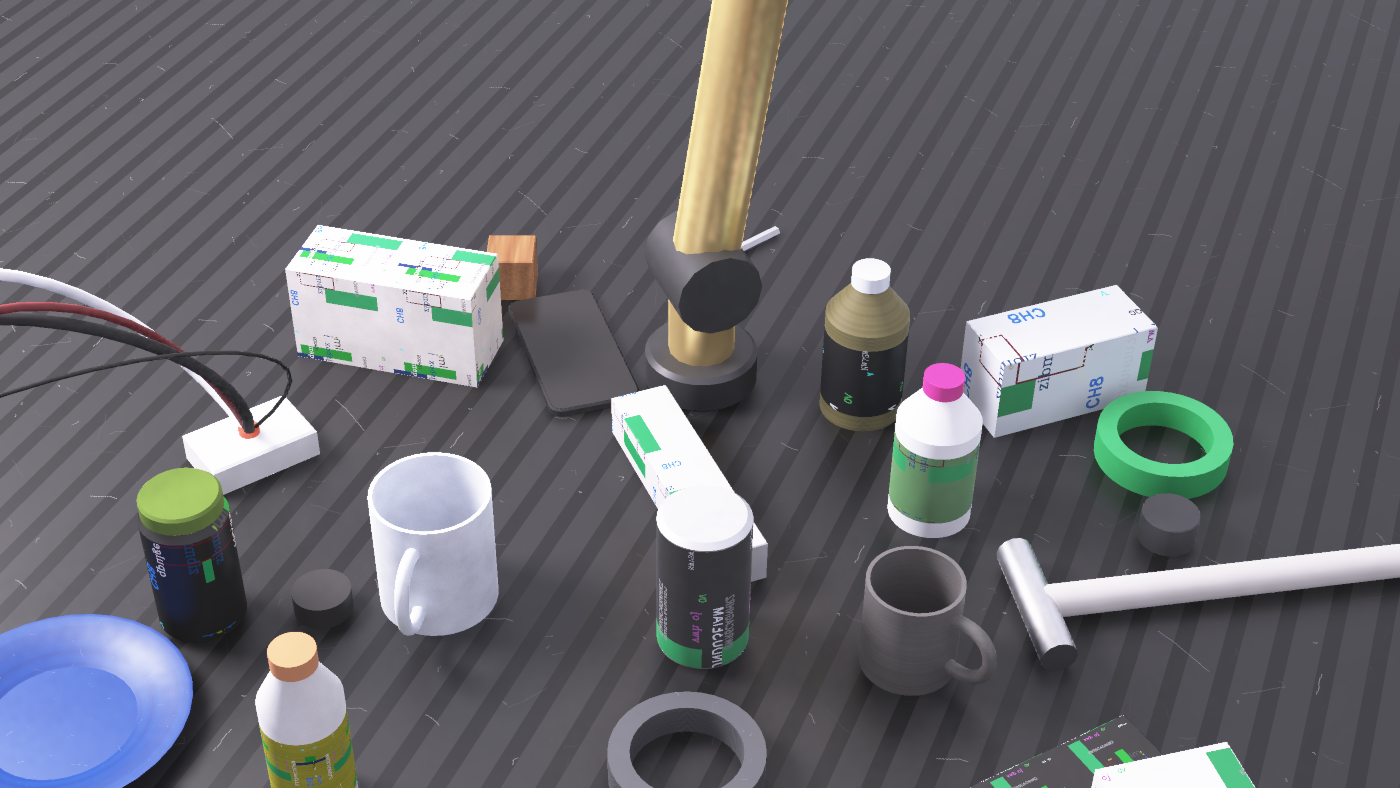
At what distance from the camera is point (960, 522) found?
1.490 meters

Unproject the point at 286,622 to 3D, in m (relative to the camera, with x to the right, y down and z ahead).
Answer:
(-0.299, 0.165, 1.412)

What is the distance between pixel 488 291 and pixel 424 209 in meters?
0.253

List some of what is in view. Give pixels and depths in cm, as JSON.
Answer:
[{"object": "bottle", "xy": [864, 350], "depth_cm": 153.6}]

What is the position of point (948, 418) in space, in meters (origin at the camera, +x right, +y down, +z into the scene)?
(0.182, 0.018, 1.431)

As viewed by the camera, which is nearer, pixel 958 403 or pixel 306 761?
pixel 306 761

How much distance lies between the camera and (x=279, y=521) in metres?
1.495

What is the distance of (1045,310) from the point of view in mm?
1593

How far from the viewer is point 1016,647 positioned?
140.2 cm

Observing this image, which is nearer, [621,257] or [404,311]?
[404,311]

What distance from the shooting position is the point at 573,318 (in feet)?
5.538

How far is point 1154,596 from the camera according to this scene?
4.654 ft

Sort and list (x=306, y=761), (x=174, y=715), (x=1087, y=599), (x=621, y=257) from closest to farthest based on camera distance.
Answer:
(x=306, y=761) < (x=174, y=715) < (x=1087, y=599) < (x=621, y=257)

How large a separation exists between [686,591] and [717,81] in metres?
0.383

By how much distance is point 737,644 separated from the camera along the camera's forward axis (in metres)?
1.376

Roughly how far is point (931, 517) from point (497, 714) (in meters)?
0.364

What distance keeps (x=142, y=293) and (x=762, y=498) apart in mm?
600

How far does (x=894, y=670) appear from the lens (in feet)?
4.435
